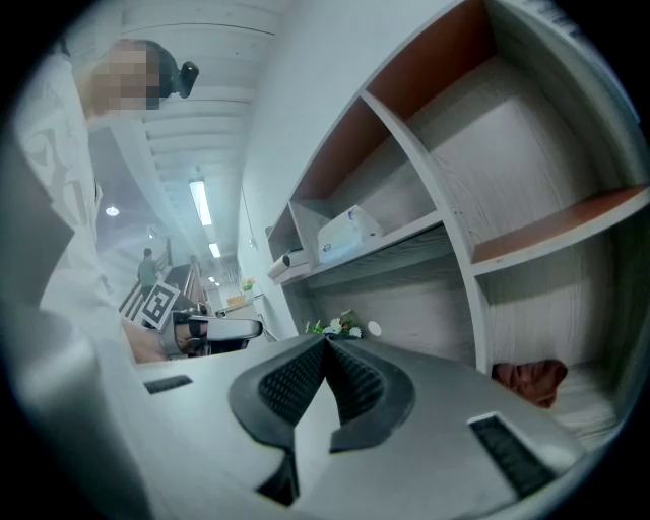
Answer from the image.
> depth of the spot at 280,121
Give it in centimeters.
around 62.2 cm
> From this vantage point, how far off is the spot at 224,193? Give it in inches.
around 81.1 in
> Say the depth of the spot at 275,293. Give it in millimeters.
around 1343 mm
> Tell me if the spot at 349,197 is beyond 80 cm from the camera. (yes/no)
no
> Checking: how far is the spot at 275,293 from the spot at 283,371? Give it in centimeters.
around 138.3 cm
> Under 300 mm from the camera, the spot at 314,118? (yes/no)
no
